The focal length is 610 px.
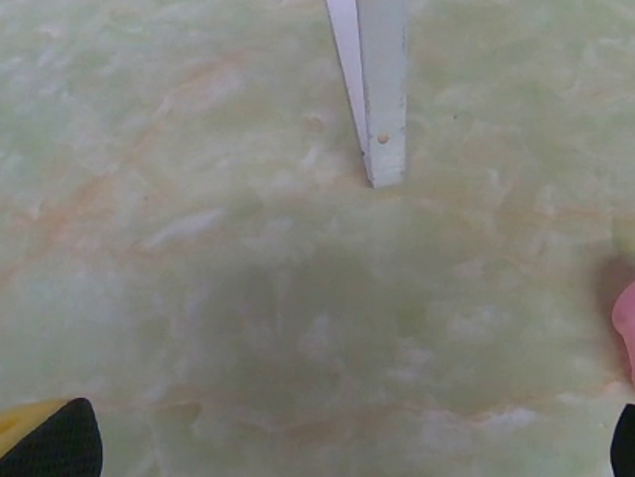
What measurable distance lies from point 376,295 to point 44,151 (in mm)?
138

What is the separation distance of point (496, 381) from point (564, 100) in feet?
0.358

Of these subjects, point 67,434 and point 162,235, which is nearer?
point 67,434

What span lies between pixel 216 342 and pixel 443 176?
97 millimetres

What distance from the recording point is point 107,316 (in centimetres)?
20.9

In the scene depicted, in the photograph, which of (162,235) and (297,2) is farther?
(297,2)

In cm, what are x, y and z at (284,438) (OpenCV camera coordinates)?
(-1.0, 6.1, 18.9)

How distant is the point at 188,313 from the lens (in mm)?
207

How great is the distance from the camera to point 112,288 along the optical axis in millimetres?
212

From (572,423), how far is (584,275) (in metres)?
0.048

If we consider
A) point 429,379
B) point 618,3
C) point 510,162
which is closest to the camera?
point 429,379

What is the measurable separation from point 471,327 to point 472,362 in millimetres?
11

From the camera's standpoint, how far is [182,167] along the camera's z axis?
0.228 m

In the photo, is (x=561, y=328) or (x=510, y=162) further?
(x=510, y=162)

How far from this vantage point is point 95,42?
0.829ft

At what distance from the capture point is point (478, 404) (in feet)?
0.614

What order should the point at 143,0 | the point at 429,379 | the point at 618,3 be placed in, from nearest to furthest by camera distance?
the point at 429,379 → the point at 618,3 → the point at 143,0

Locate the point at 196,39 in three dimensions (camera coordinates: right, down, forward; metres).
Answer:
(-0.050, -0.082, 0.249)

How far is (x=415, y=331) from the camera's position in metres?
0.197

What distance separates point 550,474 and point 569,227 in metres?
0.080

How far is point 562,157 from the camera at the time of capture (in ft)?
0.704

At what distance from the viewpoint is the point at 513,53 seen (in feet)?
0.764

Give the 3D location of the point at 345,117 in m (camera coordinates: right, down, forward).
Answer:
(0.011, -0.046, 0.229)
